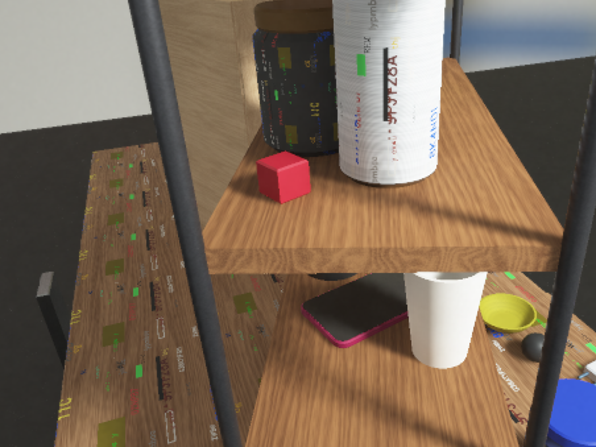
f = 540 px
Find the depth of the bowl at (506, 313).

0.809 metres or so.

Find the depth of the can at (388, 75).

0.306 metres or so.

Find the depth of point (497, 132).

0.419 metres or so.

